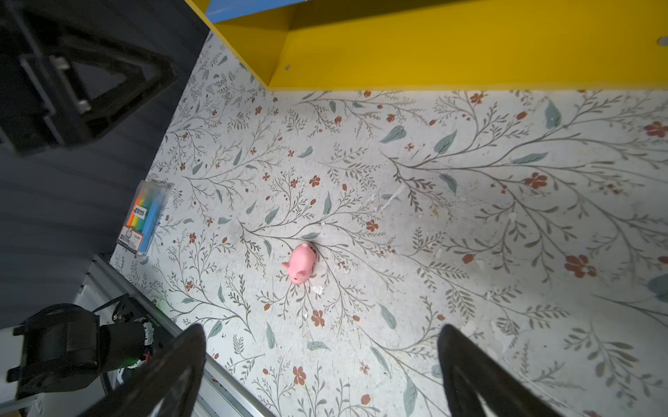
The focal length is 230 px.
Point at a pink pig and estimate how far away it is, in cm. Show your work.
Pixel: (302, 259)
Opposite edges: (289, 277), (312, 251)
Apparent span = sqrt((312 - 289)^2 + (277 - 251)^2) = 35 px
True span: about 4.1 cm
Depth = focal length * true span / apparent span = 230 * 4.1 / 35 = 26.9 cm
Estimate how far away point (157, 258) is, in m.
0.45
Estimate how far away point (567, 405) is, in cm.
17.8
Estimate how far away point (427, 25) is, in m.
0.31
